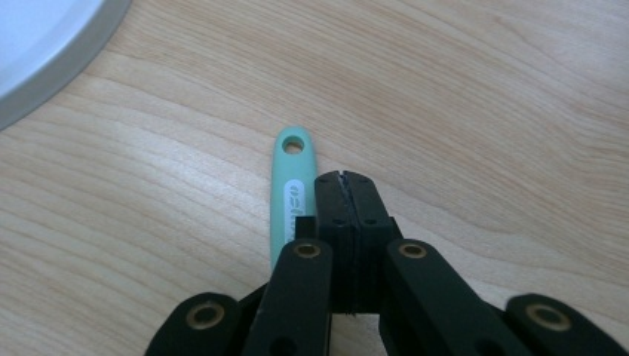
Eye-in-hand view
- What's farther from the viewpoint: pixel (505,58) or pixel (60,189)?
- Pixel (505,58).
- From the camera, how far is pixel (606,233)? Report lengths in centimeters.
- 11.5 cm.
- Camera-to-pixel (521,282) range? Report lengths in centimeters.
- 10.9 cm.
